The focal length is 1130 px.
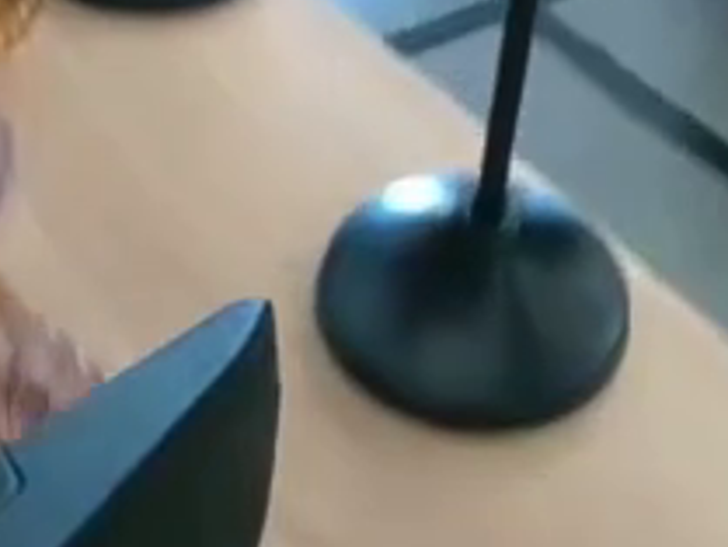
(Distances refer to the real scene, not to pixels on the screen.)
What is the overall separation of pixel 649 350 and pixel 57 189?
0.142 metres

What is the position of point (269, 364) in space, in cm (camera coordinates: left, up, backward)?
(0.8, -0.8, -10.8)

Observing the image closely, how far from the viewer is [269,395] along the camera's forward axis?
10.7cm

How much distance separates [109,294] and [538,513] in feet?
0.338

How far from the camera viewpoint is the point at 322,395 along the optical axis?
23.7cm

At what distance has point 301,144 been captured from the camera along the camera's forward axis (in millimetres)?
289

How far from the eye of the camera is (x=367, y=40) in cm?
32.1

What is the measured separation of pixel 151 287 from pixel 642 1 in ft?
6.571

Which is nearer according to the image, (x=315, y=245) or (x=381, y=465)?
(x=381, y=465)

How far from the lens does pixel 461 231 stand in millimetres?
238

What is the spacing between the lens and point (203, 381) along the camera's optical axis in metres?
0.089

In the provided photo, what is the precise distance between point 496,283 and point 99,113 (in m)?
0.119

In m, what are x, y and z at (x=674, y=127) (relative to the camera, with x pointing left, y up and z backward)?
(-0.521, 0.245, -1.850)

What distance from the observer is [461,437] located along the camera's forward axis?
0.756ft

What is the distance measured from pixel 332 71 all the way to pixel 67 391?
0.193 metres

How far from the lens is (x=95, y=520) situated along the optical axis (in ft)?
0.227

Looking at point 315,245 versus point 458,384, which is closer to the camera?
point 458,384

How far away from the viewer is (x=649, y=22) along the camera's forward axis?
2.055 m

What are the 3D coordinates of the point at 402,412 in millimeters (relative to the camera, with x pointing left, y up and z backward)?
(-8, -28, -233)

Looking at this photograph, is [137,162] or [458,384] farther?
[137,162]

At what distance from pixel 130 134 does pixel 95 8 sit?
0.057m
